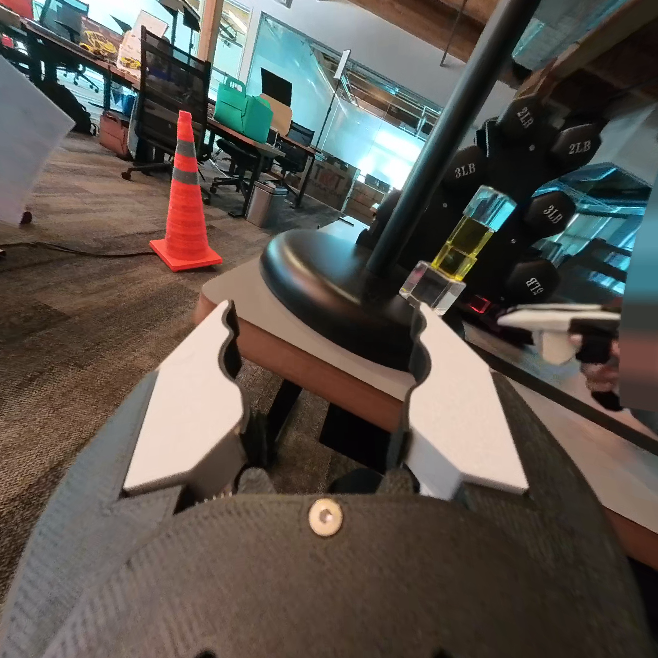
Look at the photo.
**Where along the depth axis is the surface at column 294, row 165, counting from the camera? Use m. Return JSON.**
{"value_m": 4.36}

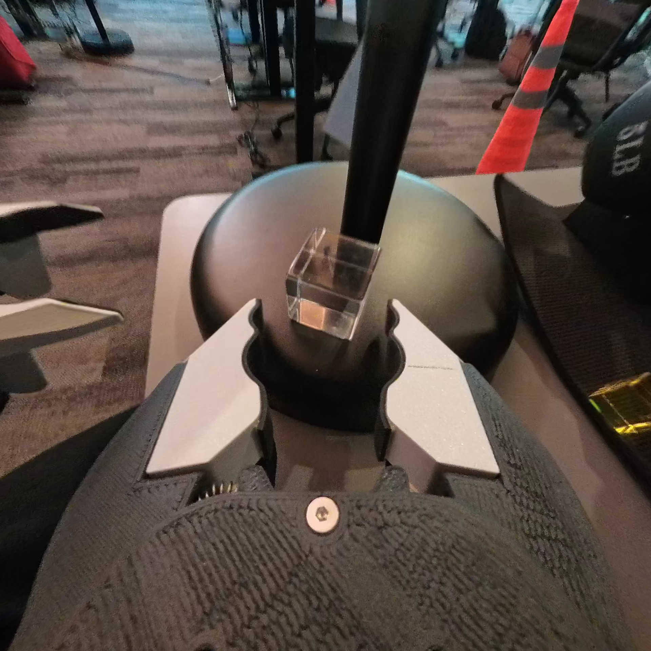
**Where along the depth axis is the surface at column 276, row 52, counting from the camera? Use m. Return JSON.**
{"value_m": 1.77}

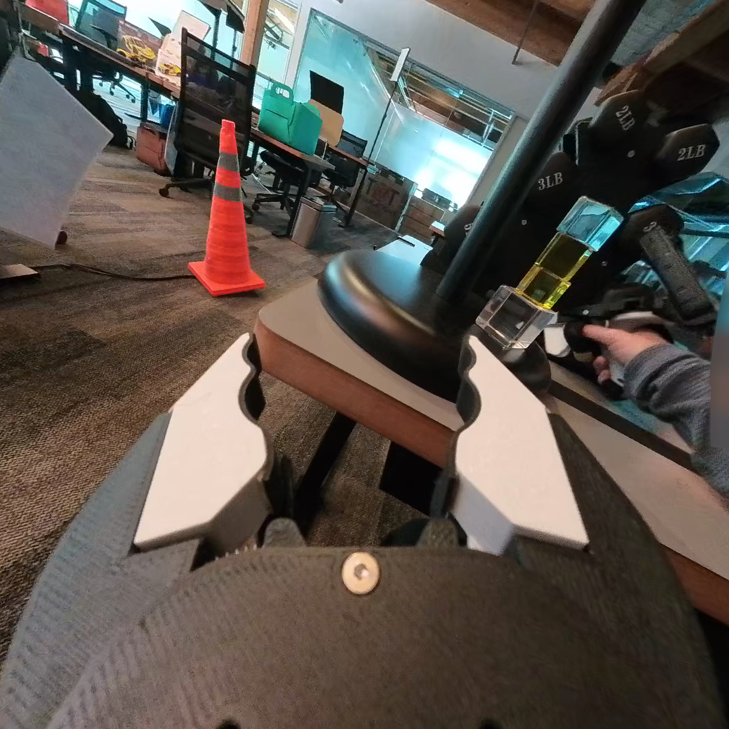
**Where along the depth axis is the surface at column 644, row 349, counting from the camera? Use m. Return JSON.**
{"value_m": 0.32}

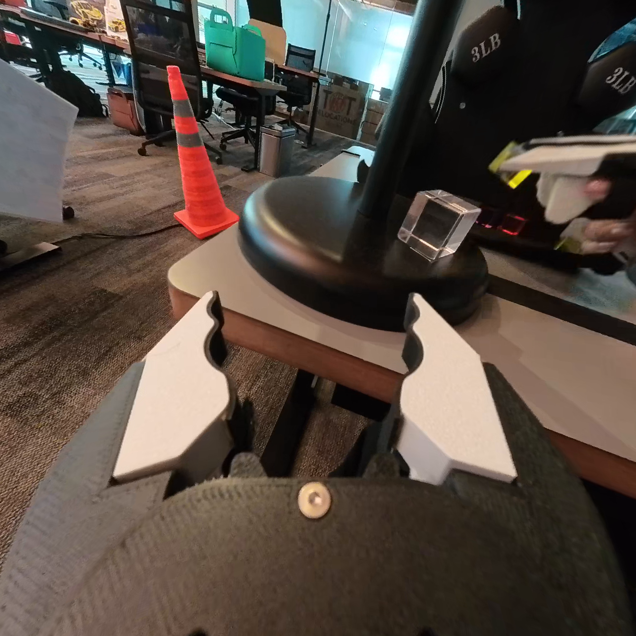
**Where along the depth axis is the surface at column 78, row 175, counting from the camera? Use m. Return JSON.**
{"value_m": 1.78}

